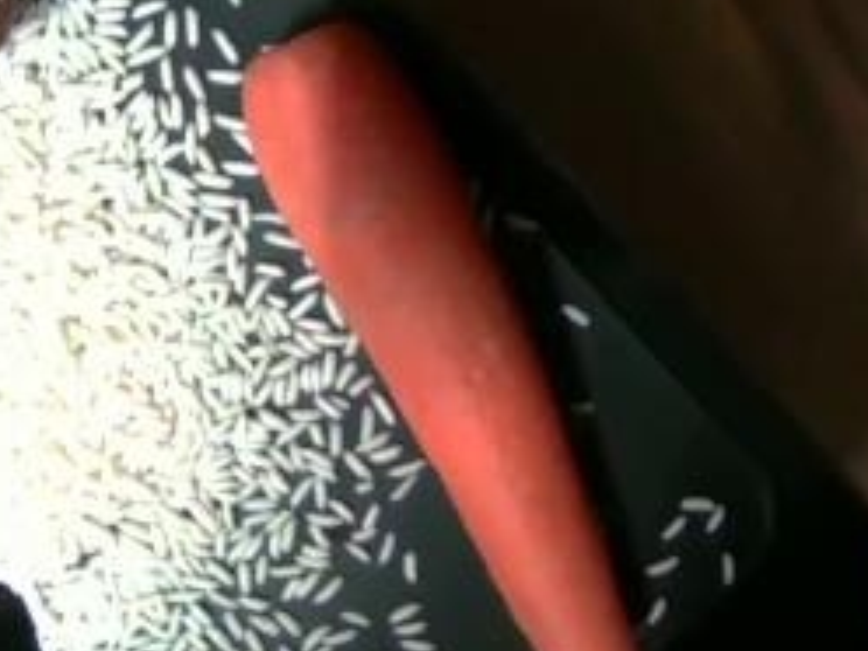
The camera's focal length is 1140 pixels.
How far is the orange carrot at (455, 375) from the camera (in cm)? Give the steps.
Actual span ≈ 2.4 cm
Opposite edges: (405, 405), (526, 336)
Span in the image = sqrt((526 - 405)^2 + (405 - 336)^2) = 139 px
Distance from the camera = focal length * actual span / span in the image = 1140 * 2.4 / 139 = 19.7 cm
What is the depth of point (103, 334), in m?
0.203
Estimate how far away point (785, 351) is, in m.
0.232
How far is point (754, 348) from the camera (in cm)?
23.0
